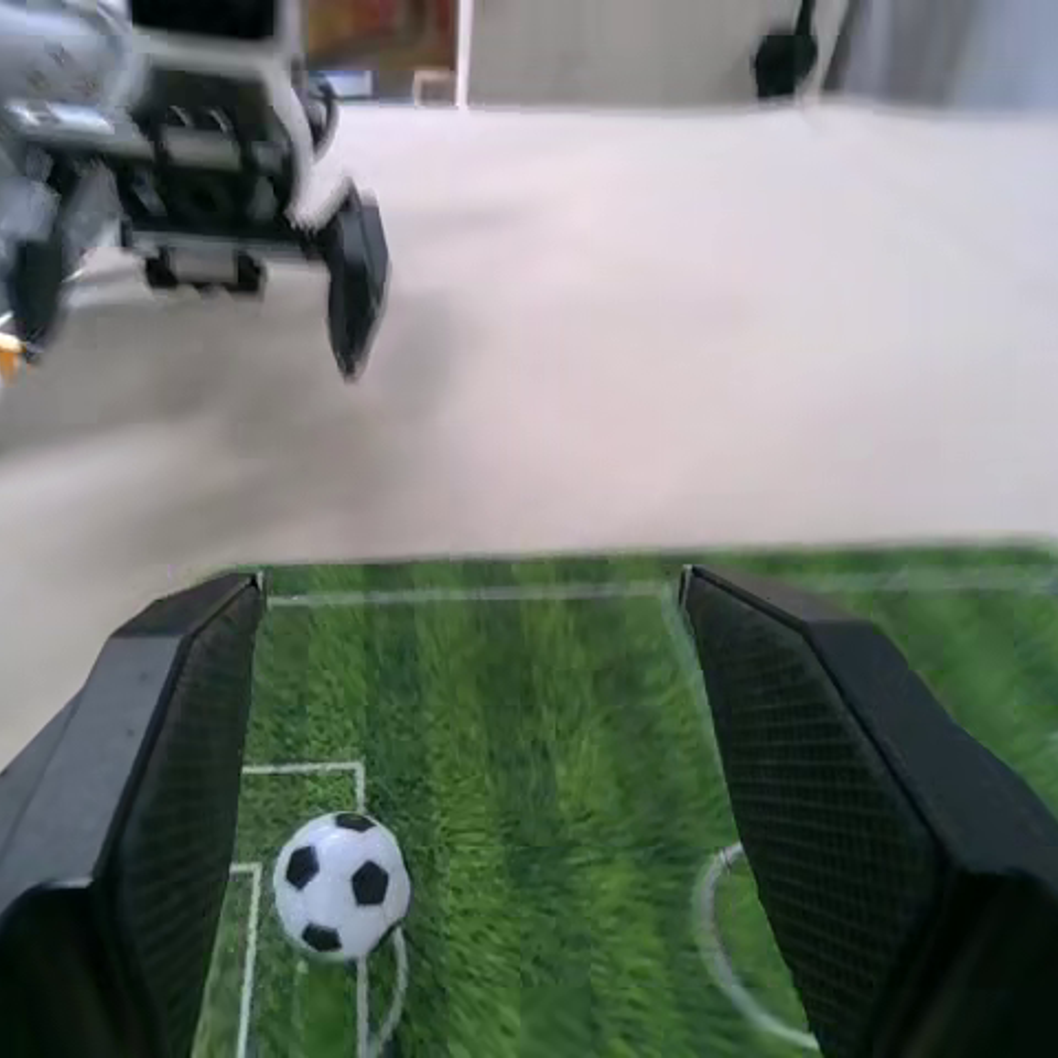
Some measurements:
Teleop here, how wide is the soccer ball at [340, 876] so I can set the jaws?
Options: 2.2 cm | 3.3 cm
2.2 cm
